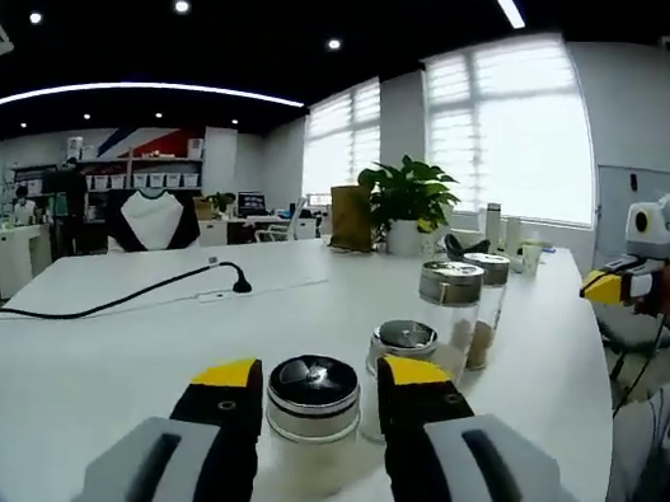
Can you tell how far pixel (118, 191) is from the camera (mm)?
It's about 865 mm away.
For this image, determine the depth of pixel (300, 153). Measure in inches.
It's roughly 171 in from the lens.
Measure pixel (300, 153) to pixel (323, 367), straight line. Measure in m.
It comes to 4.60 m.
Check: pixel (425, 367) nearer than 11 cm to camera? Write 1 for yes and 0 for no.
1
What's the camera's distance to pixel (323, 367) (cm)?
12 cm.
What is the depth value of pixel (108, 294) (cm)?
The camera is 38 cm from pixel (108, 294).
